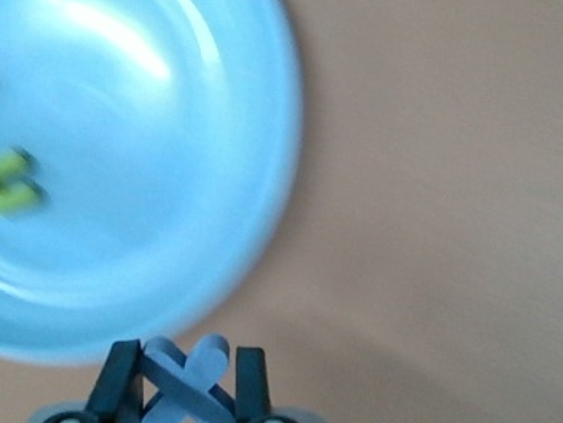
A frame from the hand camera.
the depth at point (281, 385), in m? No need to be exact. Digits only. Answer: 0.26
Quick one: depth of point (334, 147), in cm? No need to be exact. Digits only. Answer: 24
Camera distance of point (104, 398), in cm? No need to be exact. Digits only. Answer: 13
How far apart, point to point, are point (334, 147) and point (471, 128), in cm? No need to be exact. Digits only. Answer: 5
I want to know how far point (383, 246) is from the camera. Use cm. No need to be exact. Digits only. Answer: 25
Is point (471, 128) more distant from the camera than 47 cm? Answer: no
